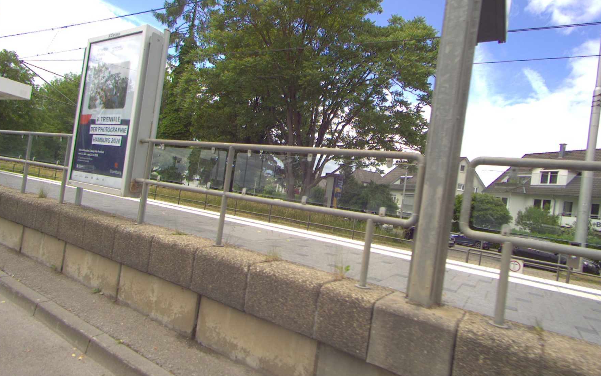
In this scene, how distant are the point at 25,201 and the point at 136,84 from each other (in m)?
2.45

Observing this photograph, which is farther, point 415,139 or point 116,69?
point 415,139

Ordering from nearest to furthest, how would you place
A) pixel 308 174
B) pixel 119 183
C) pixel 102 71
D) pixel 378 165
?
1. pixel 119 183
2. pixel 102 71
3. pixel 378 165
4. pixel 308 174

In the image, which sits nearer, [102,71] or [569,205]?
[102,71]

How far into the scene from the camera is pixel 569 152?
37.8 metres

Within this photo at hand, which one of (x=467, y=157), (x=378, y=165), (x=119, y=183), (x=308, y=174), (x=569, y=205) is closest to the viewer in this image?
(x=467, y=157)

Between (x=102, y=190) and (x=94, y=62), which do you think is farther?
(x=94, y=62)

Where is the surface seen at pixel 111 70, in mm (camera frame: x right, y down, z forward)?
(-2260, -1346, 4125)

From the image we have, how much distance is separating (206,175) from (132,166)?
38.5 m

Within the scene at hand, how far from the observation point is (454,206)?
2.02 meters

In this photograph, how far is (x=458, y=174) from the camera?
2048 mm

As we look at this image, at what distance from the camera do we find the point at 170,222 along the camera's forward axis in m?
4.27

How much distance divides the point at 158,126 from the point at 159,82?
18.8 inches

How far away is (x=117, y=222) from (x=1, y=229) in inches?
112

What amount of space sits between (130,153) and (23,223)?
214cm

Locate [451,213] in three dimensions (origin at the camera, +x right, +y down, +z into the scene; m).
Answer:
(0.94, 0.15, 2.05)

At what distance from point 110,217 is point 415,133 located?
48.8 ft

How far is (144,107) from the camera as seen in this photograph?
12.3 ft

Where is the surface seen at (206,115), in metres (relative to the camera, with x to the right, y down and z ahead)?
(-7.26, -5.36, 26.37)

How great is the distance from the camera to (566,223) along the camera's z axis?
3097 centimetres

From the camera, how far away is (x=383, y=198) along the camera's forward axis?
18975mm

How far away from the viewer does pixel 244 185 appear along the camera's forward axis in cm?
3024

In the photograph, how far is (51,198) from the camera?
5185 mm
